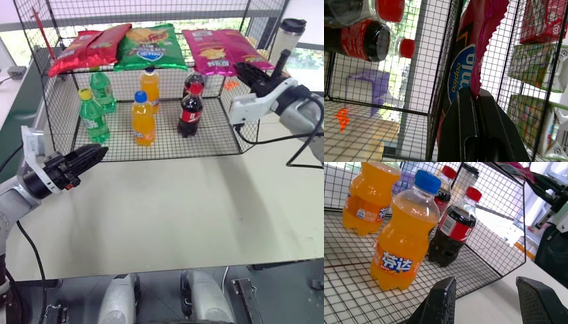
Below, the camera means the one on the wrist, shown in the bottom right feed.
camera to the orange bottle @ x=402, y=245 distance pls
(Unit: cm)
22.4 centimetres
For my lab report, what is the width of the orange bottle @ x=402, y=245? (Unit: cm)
5.3 centimetres
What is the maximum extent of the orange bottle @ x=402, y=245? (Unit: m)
0.158 metres
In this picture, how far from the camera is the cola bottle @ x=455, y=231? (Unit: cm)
33.2 centimetres
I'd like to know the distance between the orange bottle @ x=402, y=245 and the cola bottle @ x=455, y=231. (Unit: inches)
5.0 inches
